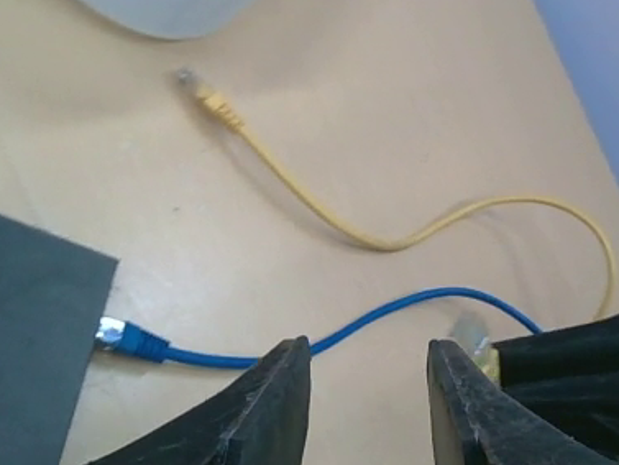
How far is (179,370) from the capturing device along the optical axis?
0.31 m

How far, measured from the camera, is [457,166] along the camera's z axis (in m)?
0.50

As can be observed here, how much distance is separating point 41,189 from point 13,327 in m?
0.07

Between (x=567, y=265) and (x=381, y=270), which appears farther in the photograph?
(x=567, y=265)

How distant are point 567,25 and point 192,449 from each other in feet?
2.44

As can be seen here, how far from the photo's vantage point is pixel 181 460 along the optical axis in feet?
0.26

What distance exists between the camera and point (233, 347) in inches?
12.90

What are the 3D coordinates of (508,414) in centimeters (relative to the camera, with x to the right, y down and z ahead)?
(2.9, 2.7, 9.1)

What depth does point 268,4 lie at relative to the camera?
435 millimetres

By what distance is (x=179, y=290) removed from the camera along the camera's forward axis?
322 millimetres

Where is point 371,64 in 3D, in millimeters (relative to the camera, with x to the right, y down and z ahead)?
(47, -122, 479)

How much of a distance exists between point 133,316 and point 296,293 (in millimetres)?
94

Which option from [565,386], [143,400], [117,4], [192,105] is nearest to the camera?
[565,386]

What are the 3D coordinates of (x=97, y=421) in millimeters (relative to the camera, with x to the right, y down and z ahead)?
(-88, 80, 277)

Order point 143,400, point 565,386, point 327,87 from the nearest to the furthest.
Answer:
point 565,386, point 143,400, point 327,87

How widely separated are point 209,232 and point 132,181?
45 mm

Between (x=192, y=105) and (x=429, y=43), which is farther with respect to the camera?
(x=429, y=43)

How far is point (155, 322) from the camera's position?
308 mm

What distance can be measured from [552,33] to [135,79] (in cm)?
54.1

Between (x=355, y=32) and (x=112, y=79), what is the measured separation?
0.666 ft

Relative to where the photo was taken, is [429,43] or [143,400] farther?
[429,43]

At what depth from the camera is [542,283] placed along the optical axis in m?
0.52

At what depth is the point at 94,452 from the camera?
271mm
